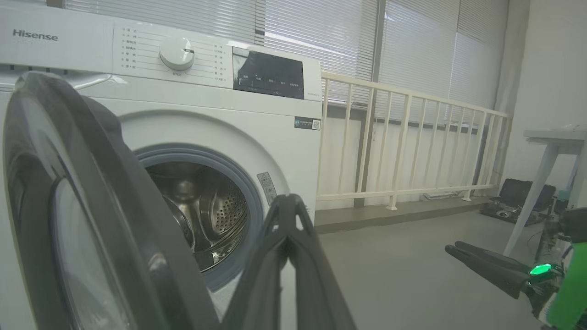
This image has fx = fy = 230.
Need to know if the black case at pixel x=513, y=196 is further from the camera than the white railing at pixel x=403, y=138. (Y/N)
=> Y.
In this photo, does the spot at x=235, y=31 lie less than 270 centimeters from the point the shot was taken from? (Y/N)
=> Y.
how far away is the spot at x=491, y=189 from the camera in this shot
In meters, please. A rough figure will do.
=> I'd estimate 1.99 meters.
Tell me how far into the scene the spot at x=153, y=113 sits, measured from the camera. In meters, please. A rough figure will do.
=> That's 0.38 meters.
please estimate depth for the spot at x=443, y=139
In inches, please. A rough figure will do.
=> Estimated at 66 inches.
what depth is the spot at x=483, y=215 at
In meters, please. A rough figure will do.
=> Depth: 1.75 meters.
